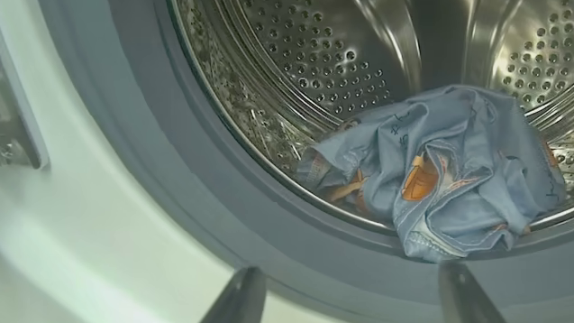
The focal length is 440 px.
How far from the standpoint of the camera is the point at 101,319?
231 mm

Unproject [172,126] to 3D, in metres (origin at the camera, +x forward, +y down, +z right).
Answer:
(0.191, -0.014, -0.046)

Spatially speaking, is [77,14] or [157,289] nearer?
[77,14]

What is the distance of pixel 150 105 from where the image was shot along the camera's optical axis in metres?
0.18

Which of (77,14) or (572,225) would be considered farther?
(572,225)

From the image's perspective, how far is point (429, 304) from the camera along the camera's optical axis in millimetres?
211

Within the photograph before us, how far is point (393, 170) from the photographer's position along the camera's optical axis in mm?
272

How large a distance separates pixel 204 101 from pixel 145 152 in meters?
0.05

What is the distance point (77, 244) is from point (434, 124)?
21.1 centimetres

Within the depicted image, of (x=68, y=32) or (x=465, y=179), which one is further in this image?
(x=465, y=179)

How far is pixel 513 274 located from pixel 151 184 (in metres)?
0.19

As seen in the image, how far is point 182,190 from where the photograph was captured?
19.6 cm

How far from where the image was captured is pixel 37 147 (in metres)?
0.19

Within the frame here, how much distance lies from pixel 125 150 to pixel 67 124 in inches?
0.92

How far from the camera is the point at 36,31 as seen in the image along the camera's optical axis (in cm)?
16.8

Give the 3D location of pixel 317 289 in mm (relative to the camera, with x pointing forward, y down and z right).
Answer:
(215, 65, 16)

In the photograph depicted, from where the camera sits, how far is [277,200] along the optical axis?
0.787ft
